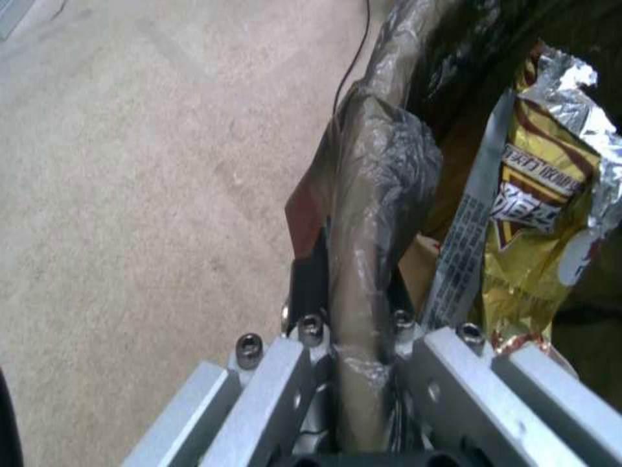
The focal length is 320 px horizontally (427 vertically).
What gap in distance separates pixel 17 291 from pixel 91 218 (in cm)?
14.8

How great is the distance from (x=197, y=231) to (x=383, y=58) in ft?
1.714

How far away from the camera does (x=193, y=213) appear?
2.020 ft

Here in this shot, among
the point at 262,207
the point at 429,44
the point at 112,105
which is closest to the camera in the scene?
the point at 429,44

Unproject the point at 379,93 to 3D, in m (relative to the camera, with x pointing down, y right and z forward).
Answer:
(-0.042, 0.028, 0.125)

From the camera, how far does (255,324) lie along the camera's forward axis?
50.2 centimetres

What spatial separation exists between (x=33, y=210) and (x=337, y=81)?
2.304 ft

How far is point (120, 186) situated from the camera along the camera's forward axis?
2.176 feet

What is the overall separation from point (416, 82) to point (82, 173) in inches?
30.69

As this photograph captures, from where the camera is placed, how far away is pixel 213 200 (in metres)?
0.629

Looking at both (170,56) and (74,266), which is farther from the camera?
(170,56)

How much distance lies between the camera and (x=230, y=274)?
1.796ft

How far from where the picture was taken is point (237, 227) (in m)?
0.594

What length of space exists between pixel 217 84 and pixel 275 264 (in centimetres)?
45.9

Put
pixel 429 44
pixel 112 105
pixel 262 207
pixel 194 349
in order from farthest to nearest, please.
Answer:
pixel 112 105, pixel 262 207, pixel 194 349, pixel 429 44

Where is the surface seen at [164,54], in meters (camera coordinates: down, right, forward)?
(-0.390, -0.417, 0.905)

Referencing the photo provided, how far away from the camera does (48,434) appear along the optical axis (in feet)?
1.450

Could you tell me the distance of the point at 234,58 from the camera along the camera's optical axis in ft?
2.862

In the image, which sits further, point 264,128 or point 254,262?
point 264,128

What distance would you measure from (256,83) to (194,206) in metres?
0.319

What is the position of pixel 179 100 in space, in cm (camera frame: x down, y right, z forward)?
(-25.4, -32.6, 79.3)

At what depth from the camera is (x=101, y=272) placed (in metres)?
0.565

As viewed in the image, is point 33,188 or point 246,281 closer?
point 246,281
